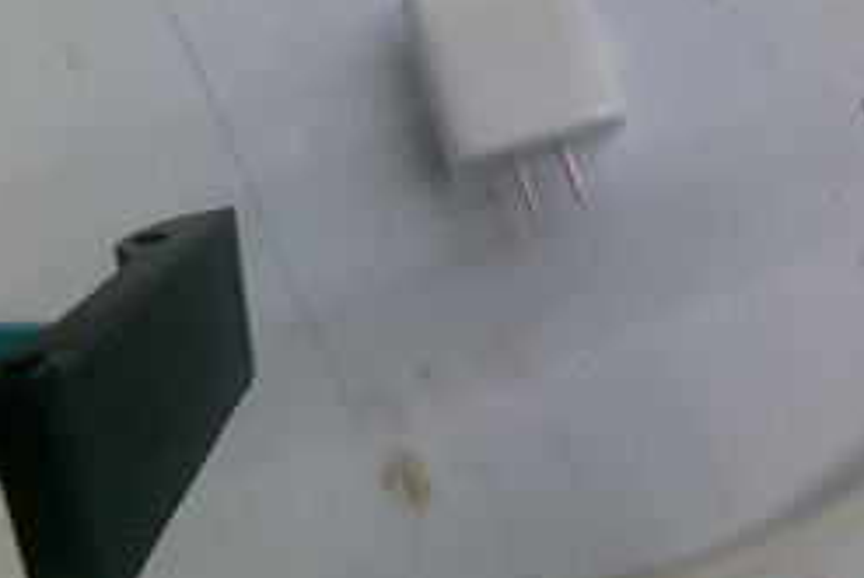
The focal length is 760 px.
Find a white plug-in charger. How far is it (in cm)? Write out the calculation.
Pixel: (501, 26)
Opposite edges: (431, 110), (606, 59)
Span in pixels = √((606 − 431)² + (110 − 59)²) = 182 px
Physical span ≈ 4.5 cm
Distance from the camera = focal length × physical span ÷ span in pixels = 760 × 4.5 ÷ 182 = 18.8 cm
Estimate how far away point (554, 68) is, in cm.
18.8
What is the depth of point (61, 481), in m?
0.065
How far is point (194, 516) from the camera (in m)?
0.198
